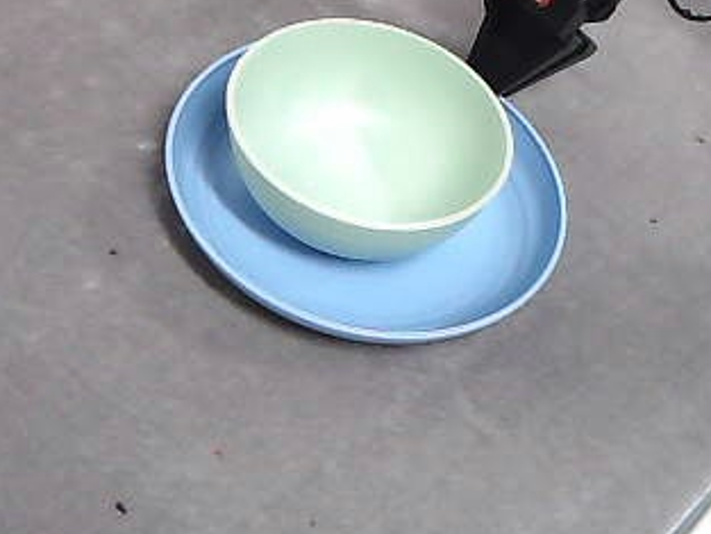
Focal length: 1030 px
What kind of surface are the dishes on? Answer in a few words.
A speckled grey flat surface
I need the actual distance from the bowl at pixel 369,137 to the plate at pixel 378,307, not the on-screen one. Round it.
0.11 m
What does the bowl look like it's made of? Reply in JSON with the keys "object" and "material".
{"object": "bowl", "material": "plastic"}
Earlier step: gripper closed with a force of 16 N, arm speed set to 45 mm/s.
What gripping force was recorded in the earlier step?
The gripper closed with a force of 16 N.
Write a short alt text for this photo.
A pale green bowl sits on a blue plate on a grey surface.
